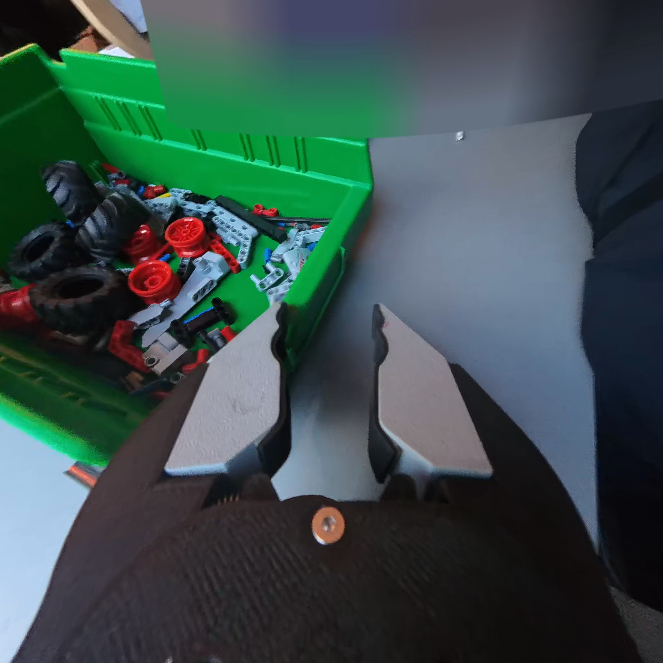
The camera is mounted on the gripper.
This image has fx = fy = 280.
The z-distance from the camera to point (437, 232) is 24.7 cm.
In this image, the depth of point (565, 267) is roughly 22.3 cm.
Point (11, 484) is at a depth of 16.7 cm.
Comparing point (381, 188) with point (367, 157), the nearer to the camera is point (367, 157).
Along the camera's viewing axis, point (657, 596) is 20.4 cm out.
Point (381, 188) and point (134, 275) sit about 23.3 cm from each other.
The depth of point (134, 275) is 20.7 cm.
